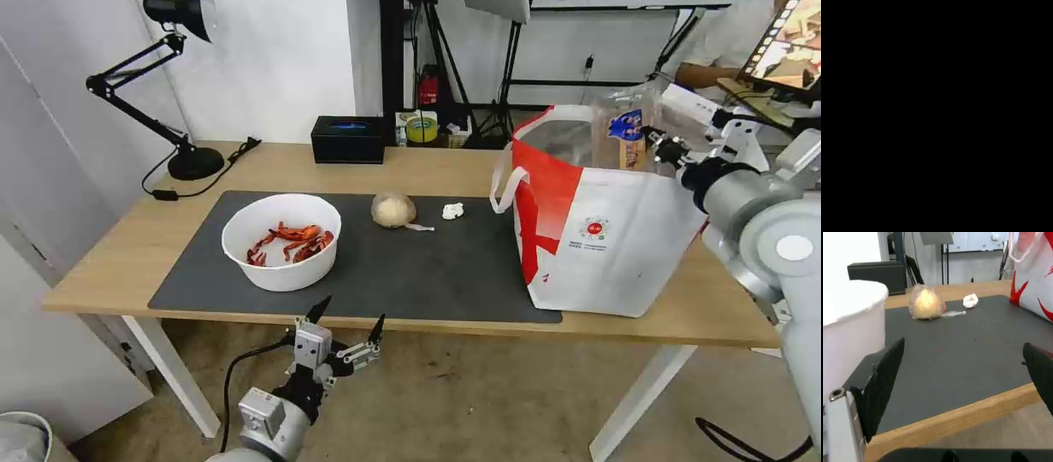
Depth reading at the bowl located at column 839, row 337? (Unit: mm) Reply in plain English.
It's 186 millimetres away.
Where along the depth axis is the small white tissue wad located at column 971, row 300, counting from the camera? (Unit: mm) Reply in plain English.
Its depth is about 500 millimetres.
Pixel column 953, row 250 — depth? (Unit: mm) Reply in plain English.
3114 millimetres.
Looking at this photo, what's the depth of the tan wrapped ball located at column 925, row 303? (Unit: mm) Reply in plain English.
About 415 millimetres from the camera.
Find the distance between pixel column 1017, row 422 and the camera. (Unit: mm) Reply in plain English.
1147 millimetres from the camera.
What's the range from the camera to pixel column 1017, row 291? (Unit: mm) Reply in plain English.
473 millimetres, roughly.
